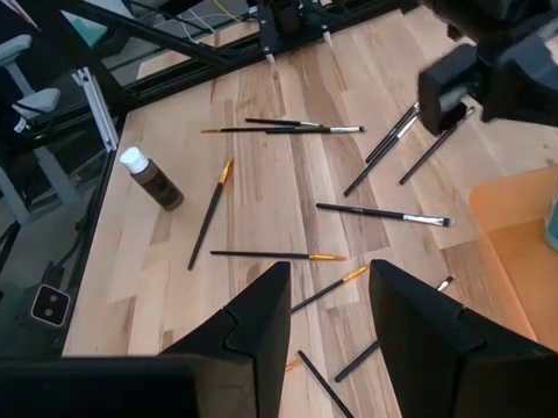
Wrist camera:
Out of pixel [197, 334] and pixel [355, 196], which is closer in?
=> Comparing pixel [197, 334] and pixel [355, 196], the smaller distance from the camera belongs to pixel [197, 334].
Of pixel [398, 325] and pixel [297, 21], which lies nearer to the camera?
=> Depth-wise, of pixel [398, 325] and pixel [297, 21], the nearer is pixel [398, 325].
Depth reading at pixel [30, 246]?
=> The image puts pixel [30, 246] at a depth of 1905 mm.
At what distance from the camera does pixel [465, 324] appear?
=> Pixel [465, 324] lies at roughly 65 mm from the camera.
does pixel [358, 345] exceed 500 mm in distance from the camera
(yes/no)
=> no
